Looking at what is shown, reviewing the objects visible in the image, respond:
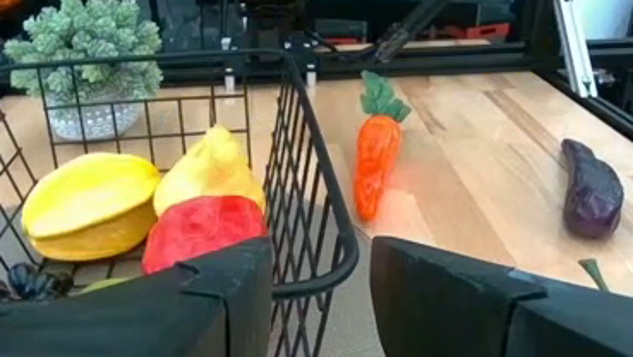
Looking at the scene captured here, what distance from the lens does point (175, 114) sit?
62.5 cm

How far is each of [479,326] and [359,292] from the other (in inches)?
11.70

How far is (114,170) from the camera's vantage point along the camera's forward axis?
14.69 inches

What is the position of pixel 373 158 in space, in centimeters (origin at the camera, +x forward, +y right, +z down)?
(47.4, 4.7, -1.7)

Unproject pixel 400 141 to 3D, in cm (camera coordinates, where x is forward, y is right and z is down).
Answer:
(56.8, 8.3, -3.8)

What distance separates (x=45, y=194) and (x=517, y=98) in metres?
0.521

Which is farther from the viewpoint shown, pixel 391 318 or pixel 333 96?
pixel 333 96

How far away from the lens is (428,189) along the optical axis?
1.602ft

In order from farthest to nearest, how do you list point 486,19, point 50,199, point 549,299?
point 486,19
point 50,199
point 549,299

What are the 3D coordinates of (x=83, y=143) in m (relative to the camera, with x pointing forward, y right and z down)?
(0.522, -0.227, -0.034)

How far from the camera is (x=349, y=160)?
1.759ft

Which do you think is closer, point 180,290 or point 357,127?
point 180,290

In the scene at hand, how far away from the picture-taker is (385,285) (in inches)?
4.02

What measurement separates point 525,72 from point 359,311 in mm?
505

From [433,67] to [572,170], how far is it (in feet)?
0.950

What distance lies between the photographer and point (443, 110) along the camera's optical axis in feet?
2.068

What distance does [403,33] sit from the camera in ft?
2.301

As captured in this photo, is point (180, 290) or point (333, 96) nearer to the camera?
point (180, 290)

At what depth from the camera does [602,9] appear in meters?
2.810

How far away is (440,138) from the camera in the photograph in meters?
0.574

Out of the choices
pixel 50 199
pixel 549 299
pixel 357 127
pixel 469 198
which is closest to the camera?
pixel 549 299

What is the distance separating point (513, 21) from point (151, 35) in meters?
0.499

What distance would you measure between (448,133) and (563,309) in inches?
21.05
